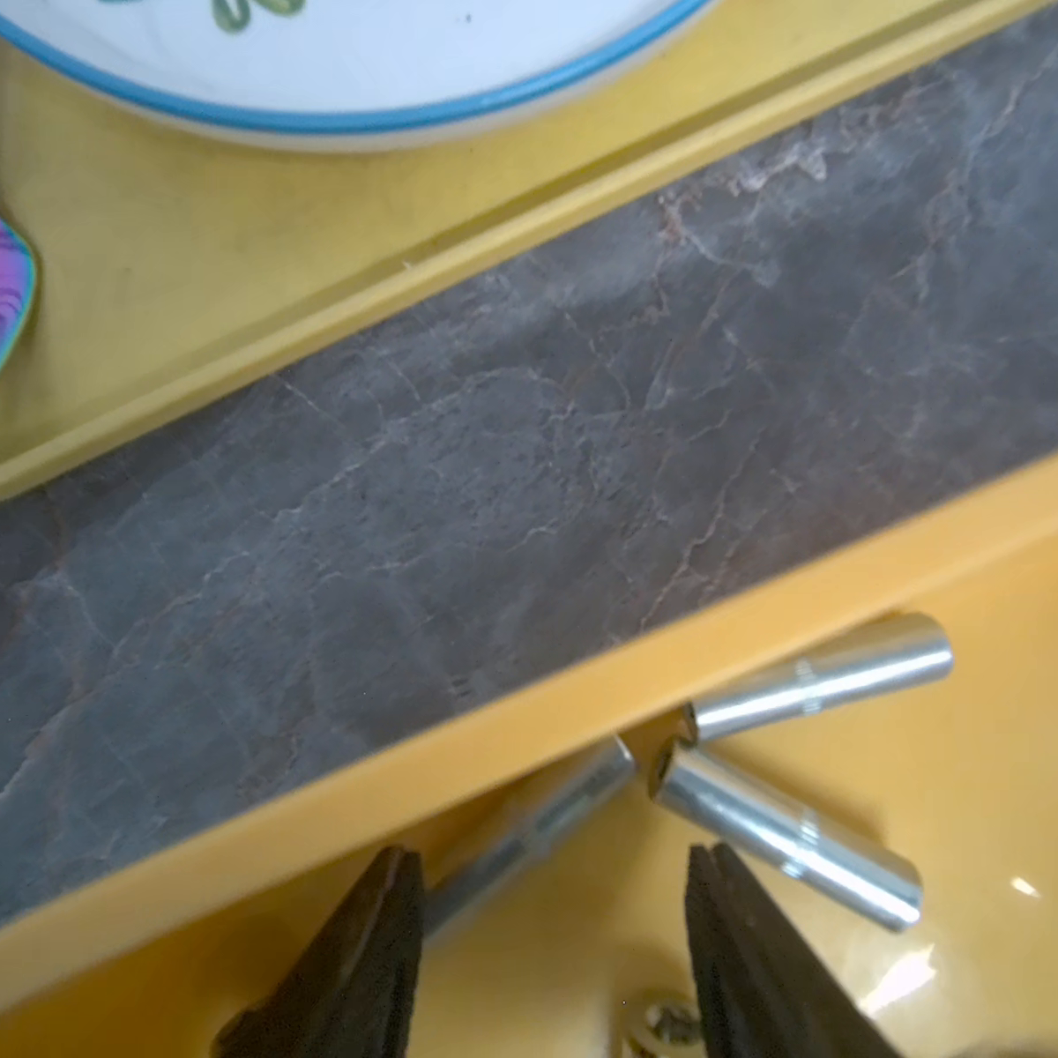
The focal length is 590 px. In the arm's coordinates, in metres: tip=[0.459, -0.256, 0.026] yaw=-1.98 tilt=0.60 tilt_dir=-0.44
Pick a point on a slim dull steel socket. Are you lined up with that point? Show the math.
Slim dull steel socket: pixel (540, 825)
Where the gripper would land, going straight down: (551, 849)
Gap right in the picture ≈ -0.002 m
Gap up in the picture ≈ 0.005 m
Picture right, in the arm's axes = (cos(yaw), sin(yaw)) = (cos(-1.98), sin(-1.98)) = (-0.398, -0.917)
Picture up, in the arm's axes = (-sin(yaw), cos(yaw)) = (0.917, -0.398)
Move = gap right × picture right + gap up × picture up = -0.002 × (-0.398, -0.917) + 0.005 × (0.917, -0.398) = (0.005, 0.000) m
New position = tip + move = (0.459, -0.256) + (0.005, 0.000) = (0.464, -0.256) m
Distance to move = √(0.005² + 0.000²) = 0.005 m
Lined up (within 0.02 m)? 0.005 < 0.02, so yes
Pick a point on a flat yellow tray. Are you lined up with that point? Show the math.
Flat yellow tray: pixel (261, 229)
Where the gripper would land, going straight down: (551, 849)
Gap right in the picture ≈ -0.057 m
Gap up in the picture ≈ 0.111 m
Picture right, in the arm's axes = (cos(yaw), sin(yaw)) = (cos(-1.98), sin(-1.98)) = (-0.398, -0.917)
Picture up, in the arm's axes = (-sin(yaw), cos(yaw)) = (0.917, -0.398)
Move = gap right × picture right + gap up × picture up = -0.057 × (-0.398, -0.917) + 0.111 × (0.917, -0.398) = (0.124, 0.008) m
New position = tip + move = (0.459, -0.256) + (0.124, 0.008) = (0.583, -0.248) m
Distance to move = √(0.124² + 0.008²) = 0.124 m
Lined up (within 0.02 m)? 0.124 ≥ 0.02, so no
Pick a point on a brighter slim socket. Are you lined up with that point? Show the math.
Brighter slim socket: pixel (785, 847)
Where the gripper would land, going straight down: (551, 849)
Gap right in the picture ≈ 0.040 m
Gap up in the picture ≈ 0.002 m
Picture right, in the arm's axes = (cos(yaw), sin(yaw)) = (cos(-1.98), sin(-1.98)) = (-0.398, -0.917)
Picture up, in the arm's axes = (-sin(yaw), cos(yaw)) = (0.917, -0.398)
Move = gap right × picture right + gap up × picture up = 0.040 × (-0.398, -0.917) + 0.002 × (0.917, -0.398) = (-0.014, -0.037) m
New position = tip + move = (0.459, -0.256) + (-0.014, -0.037) = (0.445, -0.293) m
Distance to move = √((-0.014)² + (-0.037)²) = 0.040 m
Lined up (within 0.02 m)? 0.040 ≥ 0.02, so no
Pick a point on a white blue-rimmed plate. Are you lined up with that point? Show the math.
White blue-rimmed plate: pixel (353, 73)
Where the gripper would land, going straight down: (551, 849)
Gap right in the picture ≈ -0.036 m
Gap up in the picture ≈ 0.134 m
Picture right, in the arm's axes = (cos(yaw), sin(yaw)) = (cos(-1.98), sin(-1.98)) = (-0.398, -0.917)
Picture up, in the arm's axes = (-sin(yaw), cos(yaw)) = (0.917, -0.398)
Move = gap right × picture right + gap up × picture up = -0.036 × (-0.398, -0.917) + 0.134 × (0.917, -0.398) = (0.137, -0.020) m
New position = tip + move = (0.459, -0.256) + (0.137, -0.020) = (0.596, -0.276) m
Distance to move = √(0.137² + (-0.020)²) = 0.138 m
Lined up (within 0.02 m)? 0.138 ≥ 0.02, so no
